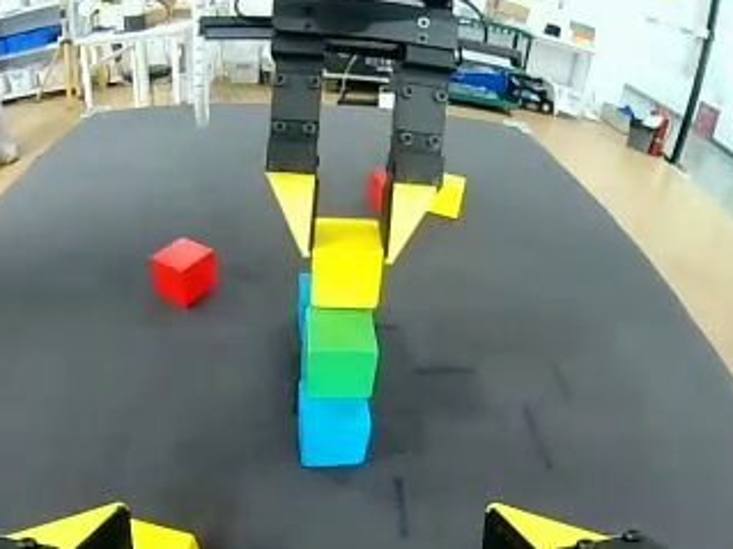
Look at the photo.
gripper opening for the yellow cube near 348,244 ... 29 mm
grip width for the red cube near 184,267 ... 43 mm
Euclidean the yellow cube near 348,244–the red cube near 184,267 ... 127 mm
